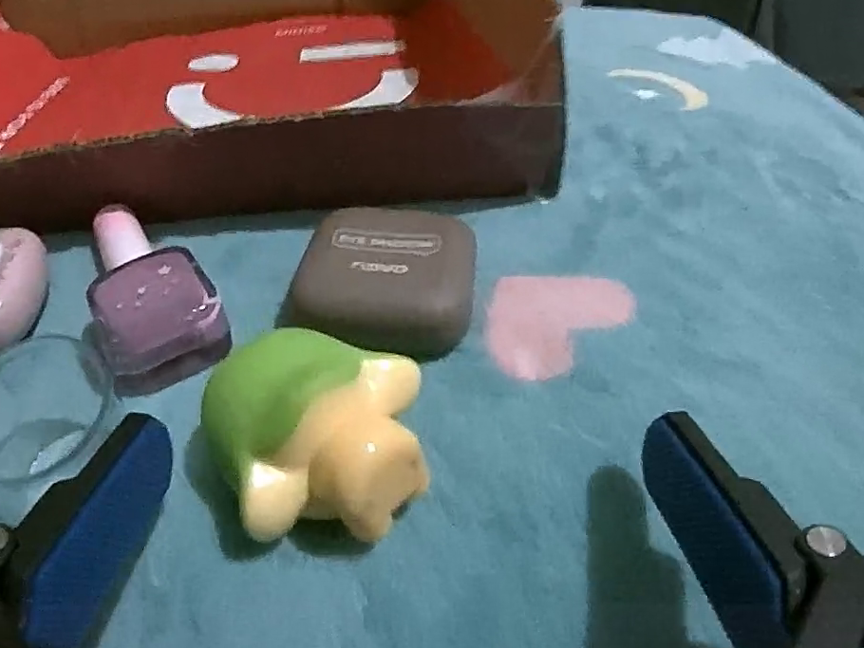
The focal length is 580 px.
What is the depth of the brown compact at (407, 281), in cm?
15.7
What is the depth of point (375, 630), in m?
0.093
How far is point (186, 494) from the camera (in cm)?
11.6
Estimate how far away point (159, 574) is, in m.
0.100
